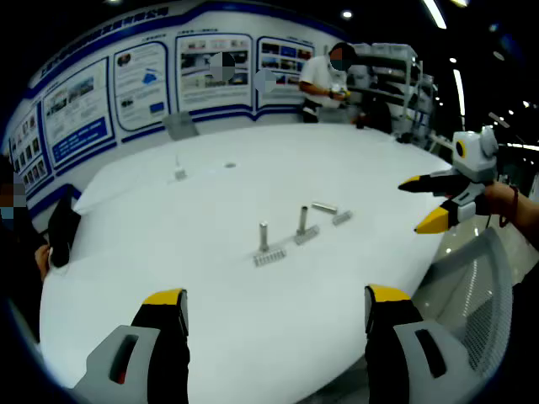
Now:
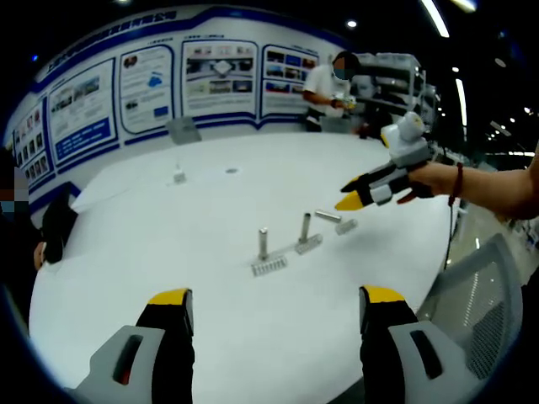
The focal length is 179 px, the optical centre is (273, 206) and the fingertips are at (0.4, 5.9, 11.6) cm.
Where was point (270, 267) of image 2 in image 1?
[271, 257]
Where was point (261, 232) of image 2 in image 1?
[262, 226]
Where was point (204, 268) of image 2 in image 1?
[207, 262]
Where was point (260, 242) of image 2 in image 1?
[261, 235]
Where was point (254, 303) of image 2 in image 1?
[257, 293]
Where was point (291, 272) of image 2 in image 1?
[291, 263]
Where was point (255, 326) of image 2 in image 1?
[258, 315]
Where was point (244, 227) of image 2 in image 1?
[244, 222]
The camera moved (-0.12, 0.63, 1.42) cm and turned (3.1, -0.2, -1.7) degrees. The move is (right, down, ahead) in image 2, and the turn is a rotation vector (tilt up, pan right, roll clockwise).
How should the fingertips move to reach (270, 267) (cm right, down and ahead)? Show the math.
Match in image 1: (271, 257)
Lens distortion: small
With the camera's turn undone = (271, 257) rotated by (-3.1, 0.2, 1.7) degrees = (270, 268)
Shift in y = 268 - 267 = 1 px, too small to triangulate
Depth: about 26.1 cm
Right of the camera: about -0.4 cm
Down from the camera: about 9.2 cm
From the fingertips = (right, down, depth) - fingertips = (-0.4, 9.2, 26.1) - (0.4, 5.9, 11.6) = (-0.8, 3.3, 14.5) cm
Between the fingers? no
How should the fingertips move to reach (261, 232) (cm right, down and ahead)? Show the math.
Match in image 1: (262, 226)
Lens distortion: small
With the camera's turn undone = (262, 226) rotated by (-3.1, 0.2, 1.7) degrees = (262, 236)
Shift in y = 236 - 232 = 4 px, too small to triangulate
Depth: about 24.5 cm
Right of the camera = (x - centre x) * depth / focal length = (261 - 273) * 24.5 / 179 = -1.6 cm
Down from the camera = (y - centre y) * depth / focal length = (232 - 206) * 24.5 / 179 = 3.6 cm
From the fingertips = (right, down, depth) - fingertips = (-1.6, 3.6, 24.5) - (0.4, 5.9, 11.6) = (-2.0, -2.3, 12.9) cm
Between the fingers? no
